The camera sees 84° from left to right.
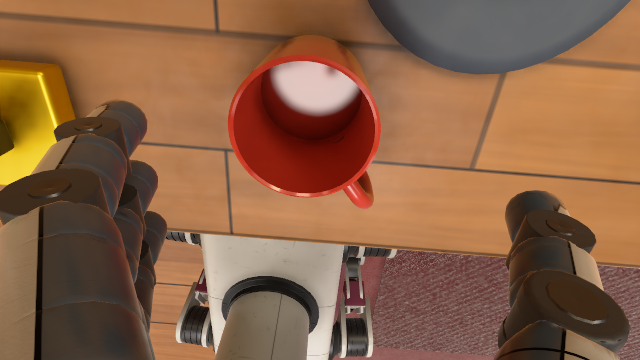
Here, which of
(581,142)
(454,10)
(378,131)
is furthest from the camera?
(581,142)

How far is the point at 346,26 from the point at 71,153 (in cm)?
20.1

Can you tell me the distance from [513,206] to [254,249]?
55.7 cm

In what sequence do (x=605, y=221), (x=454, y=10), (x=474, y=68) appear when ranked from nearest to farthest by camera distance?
(x=454, y=10) < (x=474, y=68) < (x=605, y=221)

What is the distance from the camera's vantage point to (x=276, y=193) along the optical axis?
312mm

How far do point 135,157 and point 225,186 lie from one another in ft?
0.254

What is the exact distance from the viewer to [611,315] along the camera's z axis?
8.0cm

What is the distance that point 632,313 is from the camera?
1424 millimetres

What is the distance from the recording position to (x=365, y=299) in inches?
35.97

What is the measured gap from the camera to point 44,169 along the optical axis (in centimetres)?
7.8

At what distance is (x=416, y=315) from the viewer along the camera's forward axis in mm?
1475

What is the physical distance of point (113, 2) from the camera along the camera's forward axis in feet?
0.783

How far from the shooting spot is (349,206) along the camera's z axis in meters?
0.316

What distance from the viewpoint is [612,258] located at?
0.336 meters

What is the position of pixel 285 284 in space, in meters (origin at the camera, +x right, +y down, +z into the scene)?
(-0.065, 0.197, 0.670)

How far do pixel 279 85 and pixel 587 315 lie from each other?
222mm

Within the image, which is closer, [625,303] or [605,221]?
[605,221]

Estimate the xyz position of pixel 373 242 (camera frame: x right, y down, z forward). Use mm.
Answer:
(51, 59, 337)

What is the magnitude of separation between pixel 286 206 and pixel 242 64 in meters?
0.127

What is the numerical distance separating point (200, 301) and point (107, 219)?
96.0cm

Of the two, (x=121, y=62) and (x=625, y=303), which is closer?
(x=121, y=62)

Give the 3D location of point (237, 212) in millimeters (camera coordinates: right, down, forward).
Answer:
(-75, 30, 324)

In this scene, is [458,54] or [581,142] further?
[581,142]
